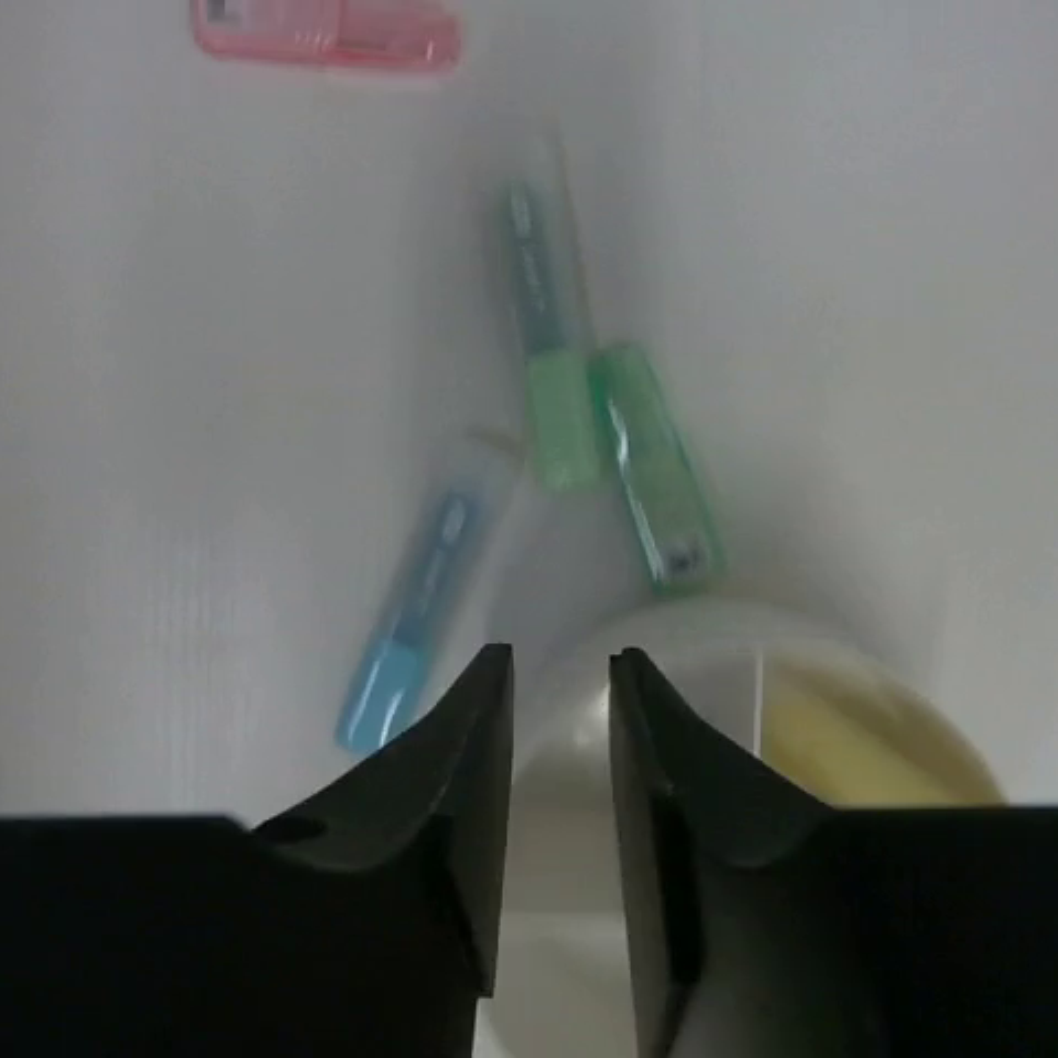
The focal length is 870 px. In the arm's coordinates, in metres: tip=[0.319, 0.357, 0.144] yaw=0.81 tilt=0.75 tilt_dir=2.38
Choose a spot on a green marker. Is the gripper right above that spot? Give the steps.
Green marker: pixel (679, 541)
Going straight down, the gripper lands at: (562, 556)
Gap right in the picture: about 0.040 m
Gap up in the picture: about 0.005 m
Picture right, in the arm's axes = (cos(yaw), sin(yaw)) = (cos(0.81), sin(0.81)) = (0.689, 0.724)
Picture up, in the arm's axes = (-sin(yaw), cos(yaw)) = (-0.724, 0.689)
Move = gap right * picture right + gap up * picture up = 0.040 * (0.689, 0.724) + 0.005 * (-0.724, 0.689) = (0.024, 0.032) m
Target = tip + move = (0.319, 0.357) + (0.024, 0.032) = (0.343, 0.389) m
Length of the move = sqrt(0.024^2 + 0.032^2) = 0.040 m
Lined up (within 0.02 m)? 0.040 >= 0.02, so no
